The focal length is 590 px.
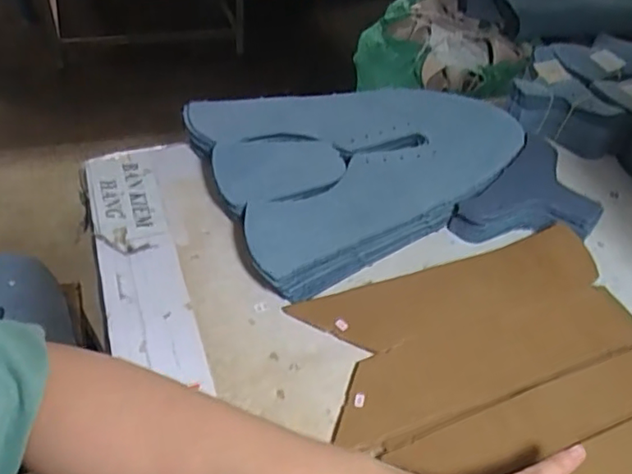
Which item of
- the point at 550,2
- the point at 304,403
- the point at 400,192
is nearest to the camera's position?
the point at 304,403

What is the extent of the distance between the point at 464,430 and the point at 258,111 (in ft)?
1.074

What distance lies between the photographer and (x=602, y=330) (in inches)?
16.48

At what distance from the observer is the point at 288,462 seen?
10.42 inches

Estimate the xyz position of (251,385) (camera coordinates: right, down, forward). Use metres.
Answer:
(-0.041, 0.093, 0.372)

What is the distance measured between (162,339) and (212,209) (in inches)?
5.13

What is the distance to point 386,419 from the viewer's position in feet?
1.168

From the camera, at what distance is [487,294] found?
1.419ft

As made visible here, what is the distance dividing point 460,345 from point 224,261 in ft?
0.592

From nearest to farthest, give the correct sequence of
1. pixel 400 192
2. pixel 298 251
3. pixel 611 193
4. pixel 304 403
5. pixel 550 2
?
pixel 304 403
pixel 298 251
pixel 400 192
pixel 611 193
pixel 550 2

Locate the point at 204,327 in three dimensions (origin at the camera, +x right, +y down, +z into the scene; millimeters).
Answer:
(-76, 62, 403)

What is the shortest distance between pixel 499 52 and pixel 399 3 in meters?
0.244

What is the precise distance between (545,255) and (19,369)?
377mm

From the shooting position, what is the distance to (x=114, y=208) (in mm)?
471

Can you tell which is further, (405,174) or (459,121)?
(459,121)

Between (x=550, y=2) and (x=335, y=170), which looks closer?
(x=335, y=170)

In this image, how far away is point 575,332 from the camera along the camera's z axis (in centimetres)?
41.2

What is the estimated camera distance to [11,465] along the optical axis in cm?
30.4

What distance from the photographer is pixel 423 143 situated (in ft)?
1.751

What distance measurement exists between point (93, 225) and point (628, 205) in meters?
0.466

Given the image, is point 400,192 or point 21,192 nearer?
point 400,192

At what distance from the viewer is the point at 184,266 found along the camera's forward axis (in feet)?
1.448

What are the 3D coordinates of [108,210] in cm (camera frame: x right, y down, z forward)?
(-16.5, -2.1, 47.0)
